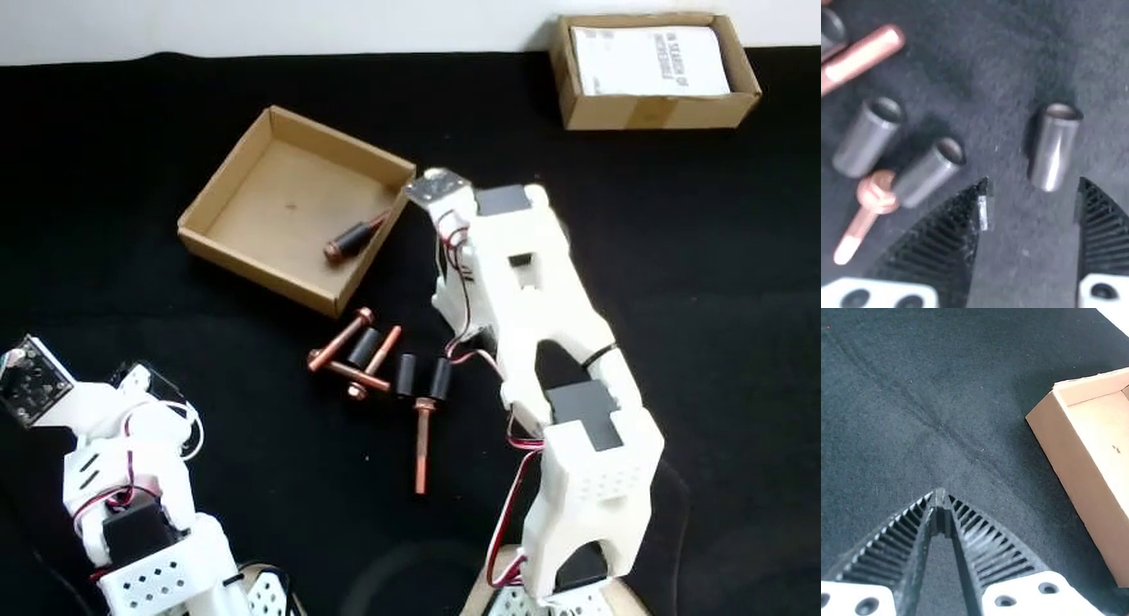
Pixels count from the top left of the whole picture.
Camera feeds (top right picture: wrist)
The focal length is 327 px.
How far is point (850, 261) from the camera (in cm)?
19.5
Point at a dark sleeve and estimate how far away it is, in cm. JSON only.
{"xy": [1053, 146], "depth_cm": 13.8}
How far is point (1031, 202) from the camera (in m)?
0.17
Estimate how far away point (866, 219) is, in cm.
17.0
